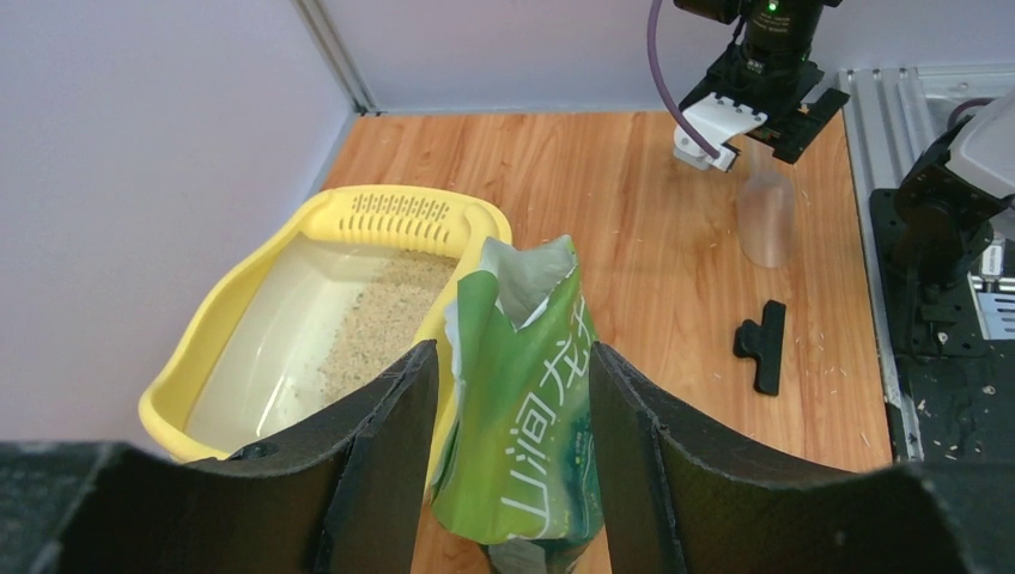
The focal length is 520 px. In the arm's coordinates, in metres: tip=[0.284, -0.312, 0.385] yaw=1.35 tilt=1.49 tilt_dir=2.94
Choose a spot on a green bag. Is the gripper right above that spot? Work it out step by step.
Green bag: at (516, 481)
Going straight down, the gripper lands at: (618, 544)
Error right in the picture: about -0.043 m
Error up in the picture: about 0.010 m
Picture right, in the arm's axes = (cos(yaw), sin(yaw)) = (cos(1.35), sin(1.35)) = (0.219, 0.976)
Picture up, in the arm's axes = (-sin(yaw), cos(yaw)) = (-0.976, 0.219)
Move = error right * picture right + error up * picture up = -0.043 * (0.219, 0.976) + 0.010 * (-0.976, 0.219) = (-0.019, -0.040) m
Goal = tip + move = (0.284, -0.312) + (-0.019, -0.040) = (0.265, -0.352) m
Length of the move = sqrt((-0.019)^2 + (-0.040)^2) = 0.044 m
Lined up (within 0.02 m)? 0.044 >= 0.02, so no
